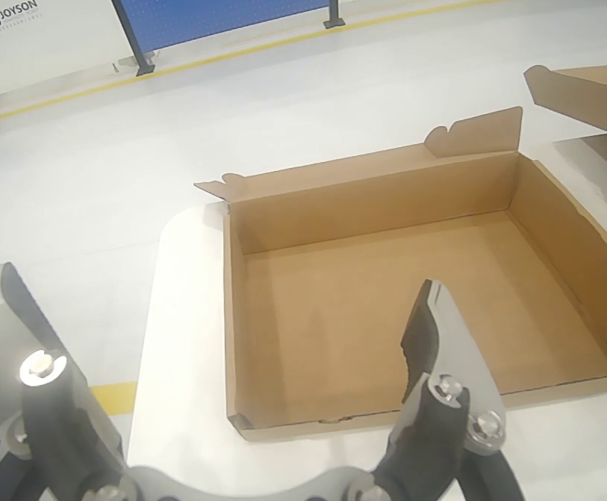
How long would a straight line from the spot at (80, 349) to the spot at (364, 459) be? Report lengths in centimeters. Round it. 121 cm
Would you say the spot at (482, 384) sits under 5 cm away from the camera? no
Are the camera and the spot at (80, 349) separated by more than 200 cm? no
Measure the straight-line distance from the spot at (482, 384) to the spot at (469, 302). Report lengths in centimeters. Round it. 29 cm
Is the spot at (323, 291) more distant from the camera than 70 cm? no
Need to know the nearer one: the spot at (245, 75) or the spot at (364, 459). the spot at (364, 459)
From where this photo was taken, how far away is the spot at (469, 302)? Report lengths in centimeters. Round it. 36 cm
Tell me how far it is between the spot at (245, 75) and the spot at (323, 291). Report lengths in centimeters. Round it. 238 cm
